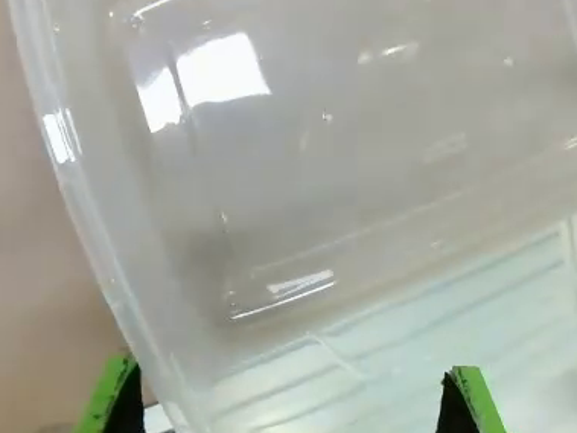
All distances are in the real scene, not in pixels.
For the log: distance between pixel (522, 147) and pixel (239, 264)?
16.9 cm
Work out how far pixel (468, 261) is from pixel (311, 323).
9.2 cm
What depth does the camera see pixel (311, 323) at?
26.4 cm
